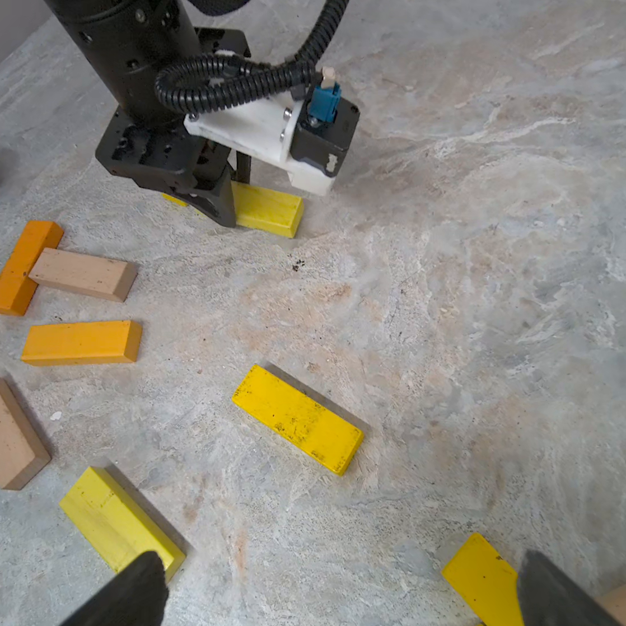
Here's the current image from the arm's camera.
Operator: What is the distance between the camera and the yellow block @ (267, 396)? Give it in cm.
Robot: About 26.3 cm.
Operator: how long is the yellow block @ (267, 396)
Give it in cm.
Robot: Roughly 9.2 cm.
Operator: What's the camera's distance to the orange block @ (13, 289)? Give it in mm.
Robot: About 335 mm.
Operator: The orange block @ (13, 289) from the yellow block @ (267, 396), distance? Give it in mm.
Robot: approx 263 mm
